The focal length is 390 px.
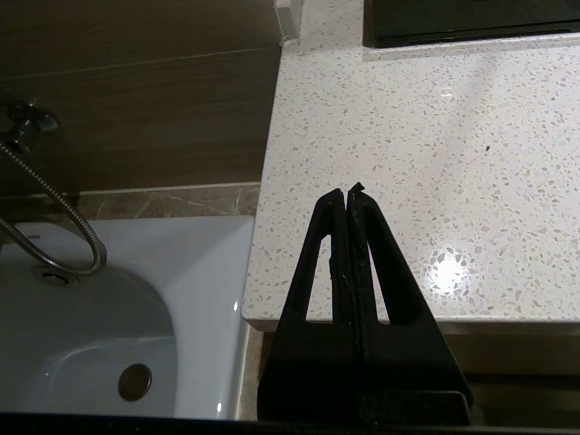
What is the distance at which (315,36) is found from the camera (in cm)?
42.9

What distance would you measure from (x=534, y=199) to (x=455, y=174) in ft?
0.195

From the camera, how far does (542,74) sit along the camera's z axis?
337mm

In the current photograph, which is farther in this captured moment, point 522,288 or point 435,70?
point 435,70

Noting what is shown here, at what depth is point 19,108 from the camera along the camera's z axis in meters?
0.562

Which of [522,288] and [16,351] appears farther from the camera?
[16,351]

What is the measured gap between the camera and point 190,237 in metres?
0.607

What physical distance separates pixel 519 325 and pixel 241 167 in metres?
0.469

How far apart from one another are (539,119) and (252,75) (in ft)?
1.025

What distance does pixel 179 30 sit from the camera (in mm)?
436

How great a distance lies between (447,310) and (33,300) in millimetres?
795

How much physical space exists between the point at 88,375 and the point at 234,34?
33.70 inches

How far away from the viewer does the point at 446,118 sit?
33.5cm

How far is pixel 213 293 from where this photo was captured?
1.805 feet

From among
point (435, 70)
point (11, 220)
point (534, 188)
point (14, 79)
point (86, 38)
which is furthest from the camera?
point (11, 220)

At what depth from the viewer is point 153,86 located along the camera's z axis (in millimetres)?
505

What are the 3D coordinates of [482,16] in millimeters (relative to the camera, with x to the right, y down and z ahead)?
(179, -187, 354)

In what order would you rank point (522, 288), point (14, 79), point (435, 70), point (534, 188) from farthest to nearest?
point (14, 79) → point (435, 70) → point (534, 188) → point (522, 288)

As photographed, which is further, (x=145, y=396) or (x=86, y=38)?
(x=145, y=396)

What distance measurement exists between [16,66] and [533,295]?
608 mm

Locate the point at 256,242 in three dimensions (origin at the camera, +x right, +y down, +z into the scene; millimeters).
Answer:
(-26, 20, 311)

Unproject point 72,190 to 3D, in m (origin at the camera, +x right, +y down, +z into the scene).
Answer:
(-0.393, -0.048, 0.729)

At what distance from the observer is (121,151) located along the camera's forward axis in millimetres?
620
